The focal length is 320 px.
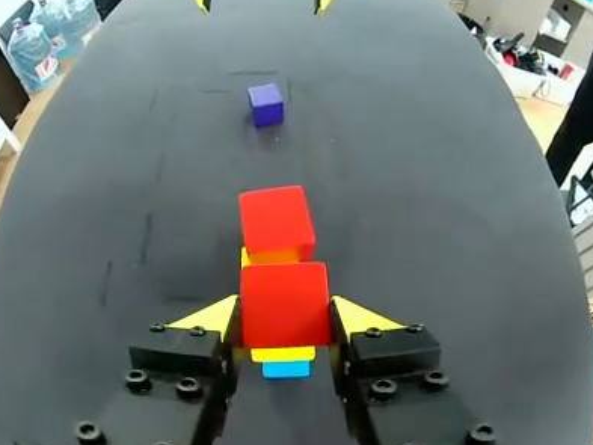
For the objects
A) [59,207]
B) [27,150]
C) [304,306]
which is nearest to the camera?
[304,306]

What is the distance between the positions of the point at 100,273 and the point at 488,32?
2105 mm

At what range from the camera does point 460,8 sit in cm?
181.6

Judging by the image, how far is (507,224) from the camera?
28.2 cm

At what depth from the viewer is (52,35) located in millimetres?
1254

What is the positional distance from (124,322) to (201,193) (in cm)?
13.4

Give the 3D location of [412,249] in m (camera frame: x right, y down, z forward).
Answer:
(0.102, 0.026, 0.267)

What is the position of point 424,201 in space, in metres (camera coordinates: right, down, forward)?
(0.124, -0.018, 0.289)

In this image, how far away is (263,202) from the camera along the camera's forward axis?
0.474ft

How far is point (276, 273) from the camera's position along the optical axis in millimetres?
116

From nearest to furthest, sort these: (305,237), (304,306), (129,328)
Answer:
(304,306), (305,237), (129,328)

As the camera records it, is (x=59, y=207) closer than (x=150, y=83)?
Yes

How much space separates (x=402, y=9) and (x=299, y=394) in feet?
1.94

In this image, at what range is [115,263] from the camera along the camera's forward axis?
0.804 feet

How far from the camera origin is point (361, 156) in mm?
307

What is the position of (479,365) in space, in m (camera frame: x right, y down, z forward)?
(0.156, 0.129, 0.222)

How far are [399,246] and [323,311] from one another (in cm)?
17.9

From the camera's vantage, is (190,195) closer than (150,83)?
Yes

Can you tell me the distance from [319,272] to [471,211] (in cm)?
24.1

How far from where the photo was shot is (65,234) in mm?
250

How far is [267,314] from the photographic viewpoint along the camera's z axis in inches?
4.21

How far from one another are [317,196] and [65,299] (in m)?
0.25
